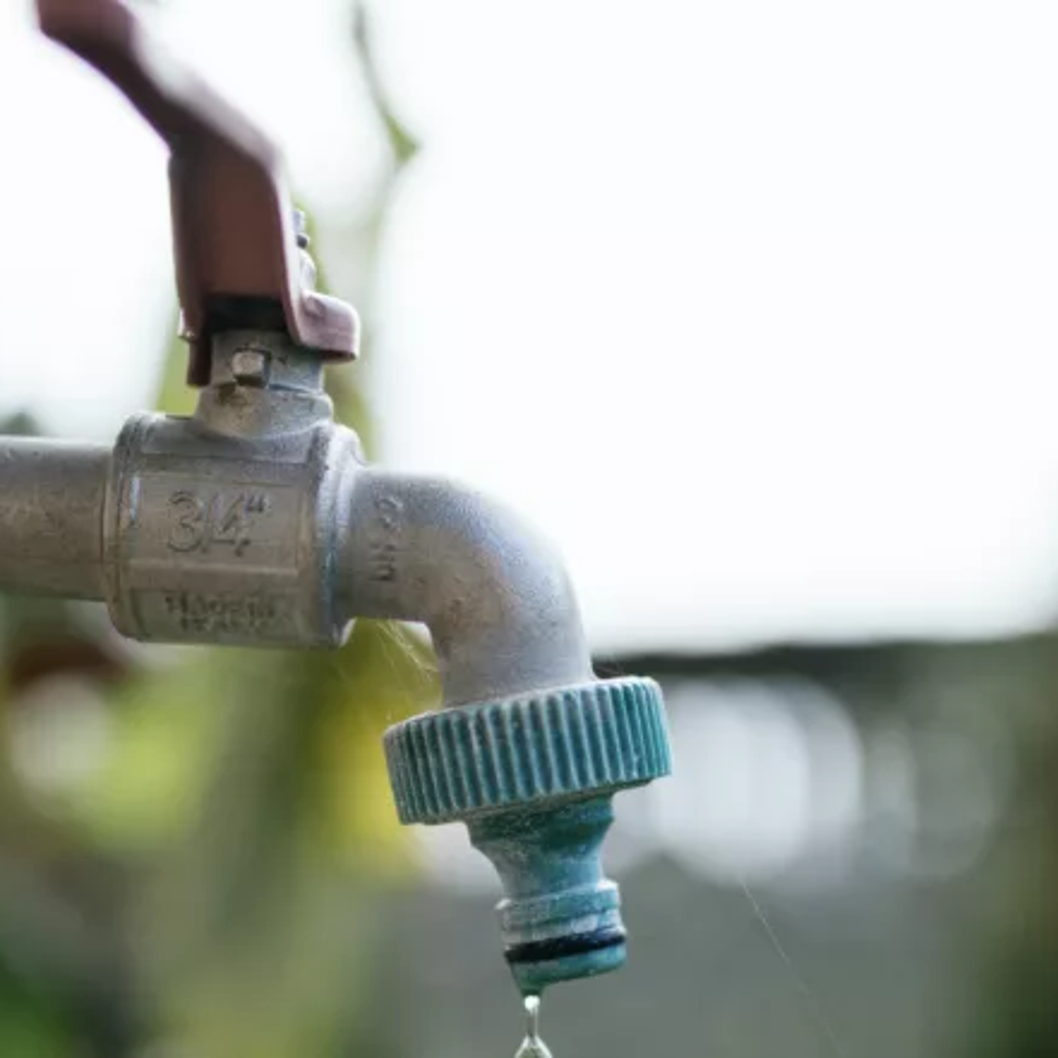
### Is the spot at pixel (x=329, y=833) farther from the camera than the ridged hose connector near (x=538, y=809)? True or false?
True.

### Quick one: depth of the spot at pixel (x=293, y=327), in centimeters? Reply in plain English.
From the viewpoint of this photo, the spot at pixel (x=293, y=327) is 42.3 cm away.

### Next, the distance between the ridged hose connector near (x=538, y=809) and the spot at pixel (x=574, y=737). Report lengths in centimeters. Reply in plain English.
Taking depth into account, the ridged hose connector near (x=538, y=809) and the spot at pixel (x=574, y=737) are 1.1 cm apart.

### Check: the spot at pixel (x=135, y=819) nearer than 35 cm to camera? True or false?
False.

